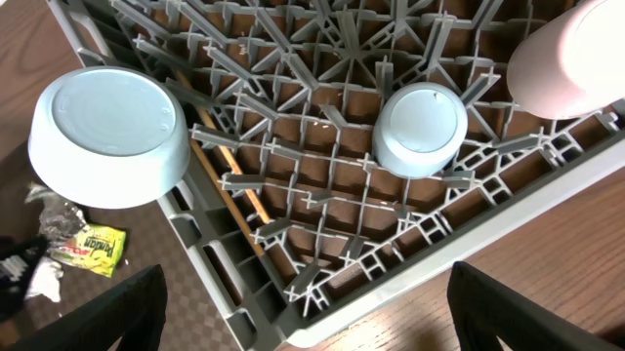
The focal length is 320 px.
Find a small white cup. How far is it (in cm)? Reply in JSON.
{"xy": [420, 127], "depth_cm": 21.3}
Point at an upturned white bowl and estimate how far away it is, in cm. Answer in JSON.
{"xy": [107, 136], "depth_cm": 22.6}
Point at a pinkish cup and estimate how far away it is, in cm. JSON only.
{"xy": [572, 58], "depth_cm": 17.7}
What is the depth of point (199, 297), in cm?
36.7
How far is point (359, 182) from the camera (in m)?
0.323
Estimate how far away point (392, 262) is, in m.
0.311
